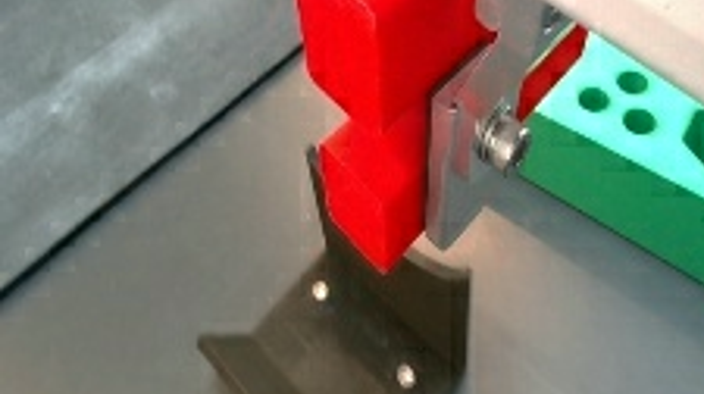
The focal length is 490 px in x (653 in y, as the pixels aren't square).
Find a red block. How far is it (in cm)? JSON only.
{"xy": [373, 182], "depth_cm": 12.3}
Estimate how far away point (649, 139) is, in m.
0.311
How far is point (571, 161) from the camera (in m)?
0.335
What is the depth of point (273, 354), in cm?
31.0
